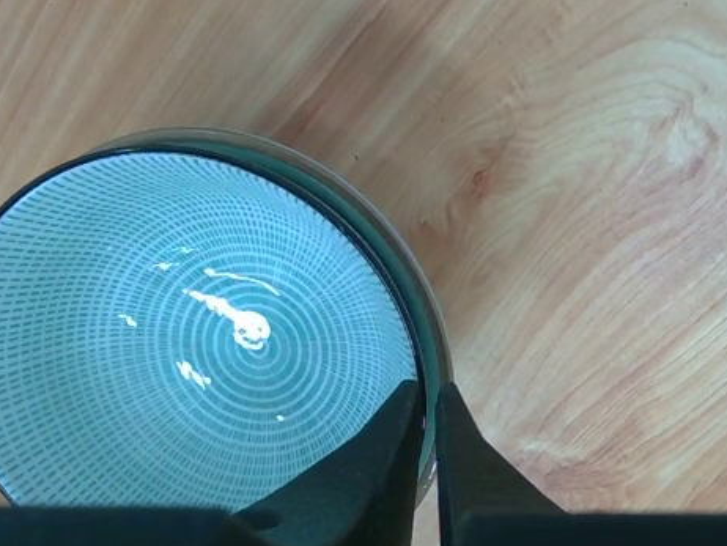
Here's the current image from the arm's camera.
The light blue bowl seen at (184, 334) lies to the gripper's left.
Looking down the gripper's axis, the fingertips are behind the light blue bowl by 0.037 m.
